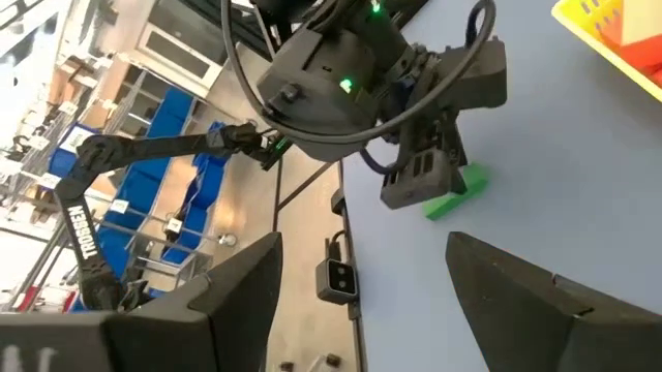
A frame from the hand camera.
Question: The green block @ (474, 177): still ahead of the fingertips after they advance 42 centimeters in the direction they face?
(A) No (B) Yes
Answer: A

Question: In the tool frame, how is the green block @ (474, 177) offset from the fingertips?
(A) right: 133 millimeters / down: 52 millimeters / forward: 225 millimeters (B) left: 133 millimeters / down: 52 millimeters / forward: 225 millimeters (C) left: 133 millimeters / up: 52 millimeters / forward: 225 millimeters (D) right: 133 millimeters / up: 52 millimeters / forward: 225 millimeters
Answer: A

